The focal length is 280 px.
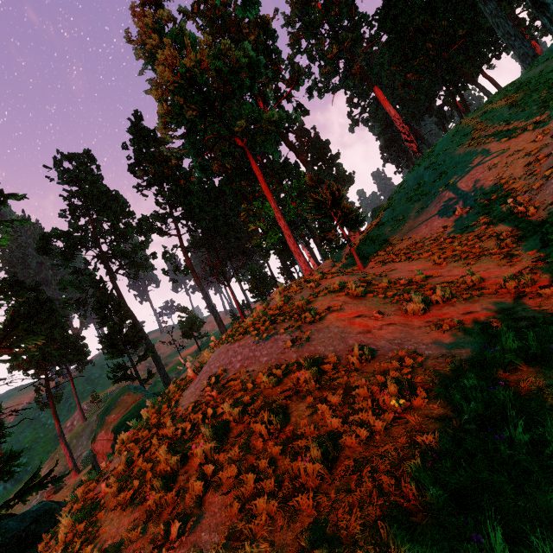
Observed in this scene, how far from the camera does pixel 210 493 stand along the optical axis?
14.2ft

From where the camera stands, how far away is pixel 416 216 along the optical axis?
1762 centimetres

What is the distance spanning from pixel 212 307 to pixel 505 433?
30.2m

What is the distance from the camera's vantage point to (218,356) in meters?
8.67

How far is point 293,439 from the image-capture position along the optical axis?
4.45 metres

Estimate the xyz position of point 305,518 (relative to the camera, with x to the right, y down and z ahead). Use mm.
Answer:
(335, 2791, 3195)

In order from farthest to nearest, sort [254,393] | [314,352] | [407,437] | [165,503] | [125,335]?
1. [125,335]
2. [314,352]
3. [254,393]
4. [165,503]
5. [407,437]

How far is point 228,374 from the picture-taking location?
7535 mm

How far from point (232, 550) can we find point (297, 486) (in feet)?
3.33

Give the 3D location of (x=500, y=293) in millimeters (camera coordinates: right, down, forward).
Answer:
(5601, 421, 6906)

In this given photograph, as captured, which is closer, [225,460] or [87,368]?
[225,460]

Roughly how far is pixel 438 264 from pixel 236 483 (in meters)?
10.9

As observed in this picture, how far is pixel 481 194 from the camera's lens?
1441cm

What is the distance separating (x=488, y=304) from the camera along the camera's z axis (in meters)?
6.55

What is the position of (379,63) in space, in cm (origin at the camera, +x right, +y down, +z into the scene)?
(2151, -4437, 5759)

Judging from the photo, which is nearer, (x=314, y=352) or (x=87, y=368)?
(x=314, y=352)

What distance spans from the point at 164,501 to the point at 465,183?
19.0 m

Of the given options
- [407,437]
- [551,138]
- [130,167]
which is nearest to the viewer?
[407,437]

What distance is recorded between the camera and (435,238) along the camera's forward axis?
14766 millimetres

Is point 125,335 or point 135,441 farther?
point 125,335

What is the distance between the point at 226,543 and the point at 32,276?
101 meters

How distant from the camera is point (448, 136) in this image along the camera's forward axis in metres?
20.5

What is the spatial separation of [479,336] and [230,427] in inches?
196
